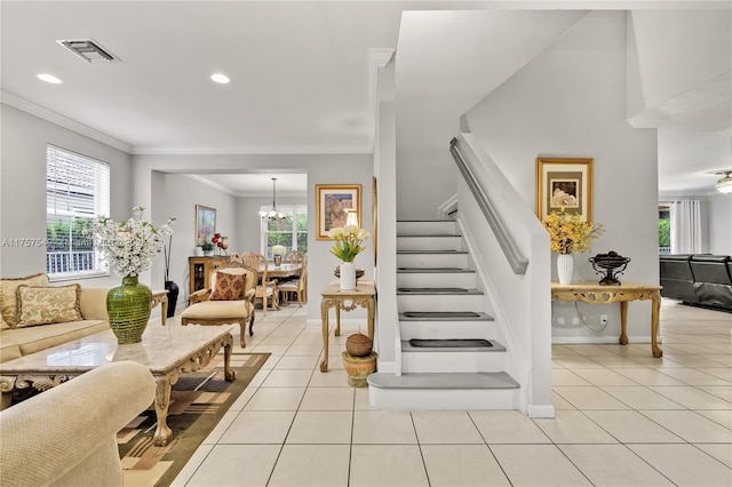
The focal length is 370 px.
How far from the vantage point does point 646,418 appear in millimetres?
2369

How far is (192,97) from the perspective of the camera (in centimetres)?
361

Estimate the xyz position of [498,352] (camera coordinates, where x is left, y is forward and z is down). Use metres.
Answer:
(-0.98, 2.71, 0.81)

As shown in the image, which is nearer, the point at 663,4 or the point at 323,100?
the point at 663,4

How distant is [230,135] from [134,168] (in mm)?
1719

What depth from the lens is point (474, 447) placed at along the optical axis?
2039 millimetres

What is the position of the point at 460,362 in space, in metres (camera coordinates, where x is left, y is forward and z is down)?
(-0.71, 2.75, 0.90)

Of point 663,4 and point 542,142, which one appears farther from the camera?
point 542,142

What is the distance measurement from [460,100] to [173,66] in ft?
9.51

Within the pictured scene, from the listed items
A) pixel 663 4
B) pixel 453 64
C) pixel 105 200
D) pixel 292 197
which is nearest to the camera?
pixel 663 4

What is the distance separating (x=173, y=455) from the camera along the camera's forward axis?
1.98m

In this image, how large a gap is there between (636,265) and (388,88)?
3473mm

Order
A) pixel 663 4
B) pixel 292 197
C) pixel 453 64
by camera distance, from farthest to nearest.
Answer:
pixel 292 197, pixel 453 64, pixel 663 4

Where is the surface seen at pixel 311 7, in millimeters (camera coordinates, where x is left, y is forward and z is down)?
(335, 2256, -1455)

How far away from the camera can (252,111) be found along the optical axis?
4012mm

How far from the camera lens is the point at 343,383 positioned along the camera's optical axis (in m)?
3.03

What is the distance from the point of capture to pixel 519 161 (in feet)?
13.7

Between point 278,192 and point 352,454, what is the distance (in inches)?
330

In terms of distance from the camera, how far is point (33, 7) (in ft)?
7.37

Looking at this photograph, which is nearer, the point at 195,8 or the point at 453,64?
the point at 195,8

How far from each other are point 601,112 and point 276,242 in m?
7.83

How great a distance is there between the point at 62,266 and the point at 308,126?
3.27 m

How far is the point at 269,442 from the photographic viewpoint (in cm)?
210
